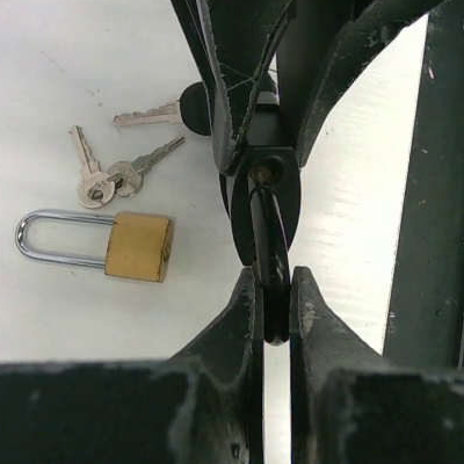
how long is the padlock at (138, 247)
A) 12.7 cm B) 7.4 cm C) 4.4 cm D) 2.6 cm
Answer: B
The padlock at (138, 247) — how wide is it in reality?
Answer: 2.5 cm
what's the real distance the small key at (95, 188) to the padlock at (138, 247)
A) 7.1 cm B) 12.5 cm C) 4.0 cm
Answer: C
